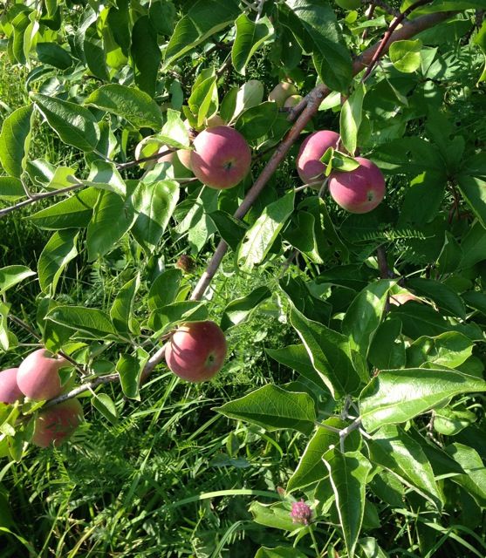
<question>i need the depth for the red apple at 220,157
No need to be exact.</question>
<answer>approximately 1076mm</answer>
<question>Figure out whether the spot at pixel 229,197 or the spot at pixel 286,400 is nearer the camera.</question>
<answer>the spot at pixel 286,400</answer>
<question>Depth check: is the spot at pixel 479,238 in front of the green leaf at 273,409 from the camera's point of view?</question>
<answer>no</answer>
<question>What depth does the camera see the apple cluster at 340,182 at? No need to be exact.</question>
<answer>approximately 1103mm</answer>
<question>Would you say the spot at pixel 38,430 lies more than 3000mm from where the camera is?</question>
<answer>no</answer>
